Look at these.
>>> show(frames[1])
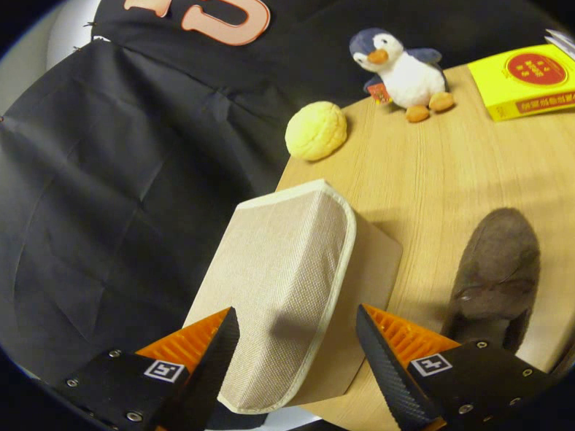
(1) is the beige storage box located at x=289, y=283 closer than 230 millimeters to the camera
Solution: yes
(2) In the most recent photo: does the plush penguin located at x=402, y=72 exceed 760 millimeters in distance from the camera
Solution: no
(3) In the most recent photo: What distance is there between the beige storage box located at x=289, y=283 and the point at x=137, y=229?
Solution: 756 millimeters
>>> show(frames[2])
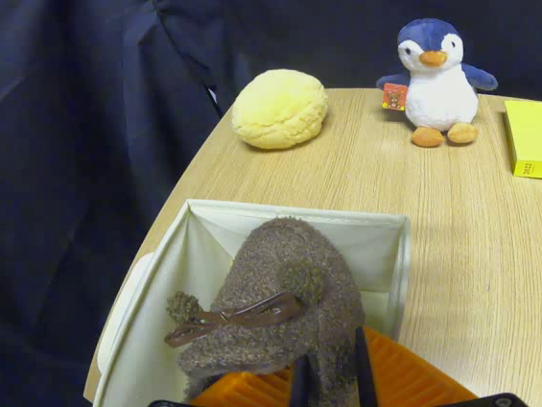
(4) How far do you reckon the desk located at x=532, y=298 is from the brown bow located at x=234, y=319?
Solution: 344 millimeters
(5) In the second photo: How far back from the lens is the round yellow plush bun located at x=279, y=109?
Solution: 470 millimeters
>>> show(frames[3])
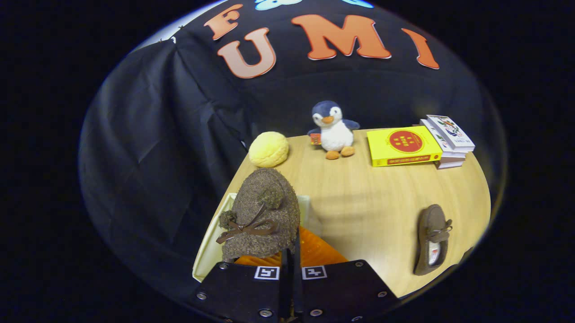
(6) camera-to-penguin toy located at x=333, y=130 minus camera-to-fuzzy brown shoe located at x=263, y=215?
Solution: 358 millimeters
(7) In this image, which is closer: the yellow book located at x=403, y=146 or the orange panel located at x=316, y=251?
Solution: the orange panel
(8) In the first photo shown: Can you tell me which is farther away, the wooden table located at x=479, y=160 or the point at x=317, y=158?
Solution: the point at x=317, y=158
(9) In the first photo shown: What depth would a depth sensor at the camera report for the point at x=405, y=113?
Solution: 423 millimeters
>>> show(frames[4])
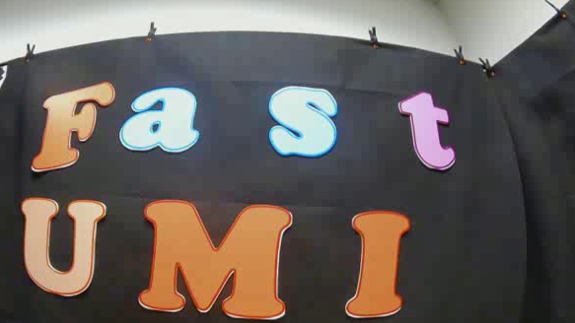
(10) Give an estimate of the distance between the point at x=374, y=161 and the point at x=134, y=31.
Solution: 1138 millimeters
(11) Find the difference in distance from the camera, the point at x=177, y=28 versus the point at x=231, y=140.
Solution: 359 millimeters
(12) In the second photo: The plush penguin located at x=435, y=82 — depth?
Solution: 390 millimeters
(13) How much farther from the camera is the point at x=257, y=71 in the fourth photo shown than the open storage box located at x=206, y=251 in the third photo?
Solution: 733 millimeters
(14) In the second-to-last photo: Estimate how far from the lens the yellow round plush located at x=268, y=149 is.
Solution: 532 millimeters
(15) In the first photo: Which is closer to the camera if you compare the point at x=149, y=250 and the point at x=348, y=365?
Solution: the point at x=348, y=365
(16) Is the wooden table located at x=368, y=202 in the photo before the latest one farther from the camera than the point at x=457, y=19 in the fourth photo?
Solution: no
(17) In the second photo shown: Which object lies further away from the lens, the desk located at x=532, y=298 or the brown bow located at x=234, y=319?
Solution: the desk
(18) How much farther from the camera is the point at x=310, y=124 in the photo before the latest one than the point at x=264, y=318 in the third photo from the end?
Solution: 626 millimeters
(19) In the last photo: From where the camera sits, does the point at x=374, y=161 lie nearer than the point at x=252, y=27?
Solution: yes
